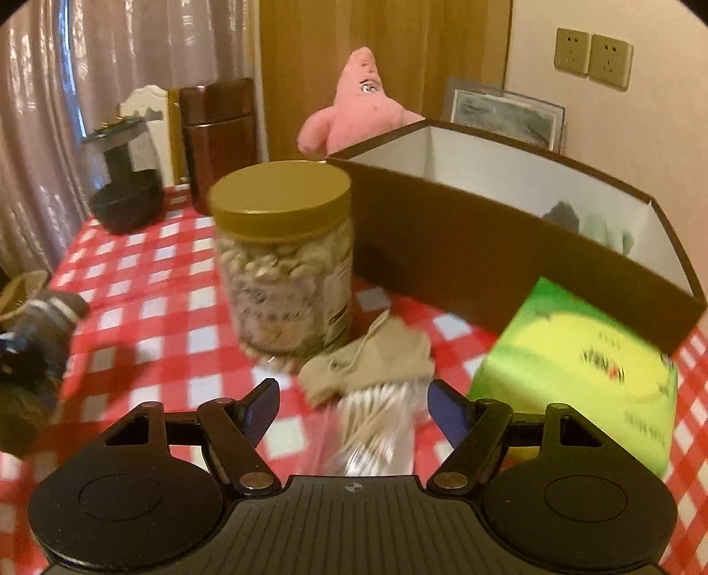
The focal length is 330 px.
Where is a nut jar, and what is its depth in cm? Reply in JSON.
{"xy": [283, 242], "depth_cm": 18.0}
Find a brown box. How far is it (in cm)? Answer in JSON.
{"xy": [448, 202], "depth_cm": 22.8}
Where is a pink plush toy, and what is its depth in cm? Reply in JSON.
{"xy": [362, 113], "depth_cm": 41.9}
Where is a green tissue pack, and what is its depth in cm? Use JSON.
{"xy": [561, 350], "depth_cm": 15.7}
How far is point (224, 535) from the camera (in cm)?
4.1
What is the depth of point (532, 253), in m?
0.210
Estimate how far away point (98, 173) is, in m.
0.352
